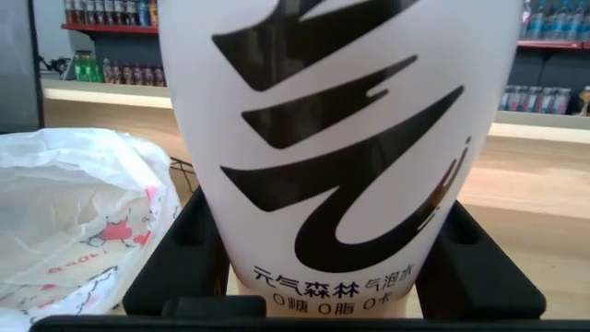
depth to the point at (440, 148) ... 57 millimetres
lens-to-point at (397, 230) distance ... 65 millimetres
sensor-to-point at (135, 220) distance ... 430 millimetres
